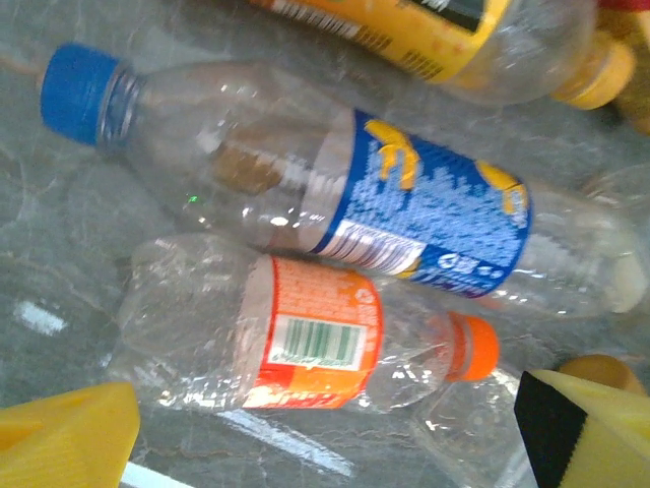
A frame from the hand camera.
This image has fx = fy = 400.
### The crushed orange-labelled bottle at (315, 341) is how far from the camera? A rough figure will do.
In this image, the depth of the crushed orange-labelled bottle at (315, 341) is roughly 13 cm.

### The yellow-labelled bottle at (406, 31) is how far from the camera? A rough figure will do.
In this image, the depth of the yellow-labelled bottle at (406, 31) is roughly 15 cm.

### The blue-capped bottle at (427, 224) is how far from the camera? A rough figure will do.
In this image, the depth of the blue-capped bottle at (427, 224) is roughly 14 cm.

### Point (58, 107) is how far from the camera? A rough figure will do.
In this image, the depth of point (58, 107) is roughly 12 cm.

### Point (367, 184) is how far from the camera? A rough figure will do.
In this image, the depth of point (367, 184) is roughly 13 cm.

### Point (493, 96) is how far from the camera? A rough figure will do.
In this image, the depth of point (493, 96) is roughly 18 cm.

### At what distance from the camera does point (440, 136) appear? A rough figure will do.
Point (440, 136) is at a depth of 20 cm.

### Give me the range from the camera to point (352, 293). A rough figure will do.
Point (352, 293) is at a depth of 15 cm.

